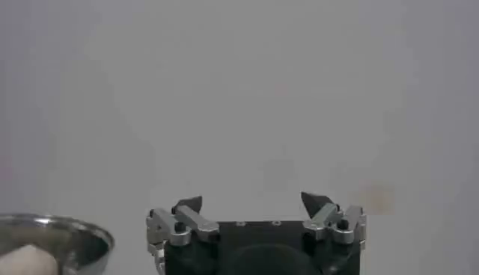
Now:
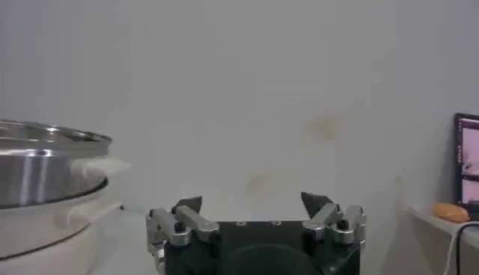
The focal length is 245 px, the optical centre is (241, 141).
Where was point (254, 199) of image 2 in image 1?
out of view
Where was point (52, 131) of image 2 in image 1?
[45, 223]
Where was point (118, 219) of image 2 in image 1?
out of view
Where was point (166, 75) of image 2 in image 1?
[182, 139]
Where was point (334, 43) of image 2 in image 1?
[375, 96]
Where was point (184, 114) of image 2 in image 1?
[203, 183]
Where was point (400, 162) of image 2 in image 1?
out of view
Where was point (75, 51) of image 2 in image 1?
[87, 117]
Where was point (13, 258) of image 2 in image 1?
out of view
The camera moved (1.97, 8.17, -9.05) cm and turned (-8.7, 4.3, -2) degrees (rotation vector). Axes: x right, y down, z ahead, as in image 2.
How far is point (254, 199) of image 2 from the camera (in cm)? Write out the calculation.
Same point in image 1: out of view, so can't triangulate
Depth ≈ 66.0 cm
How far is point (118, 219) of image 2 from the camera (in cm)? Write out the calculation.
Same point in image 1: out of view, so can't triangulate
Depth ≈ 62.0 cm
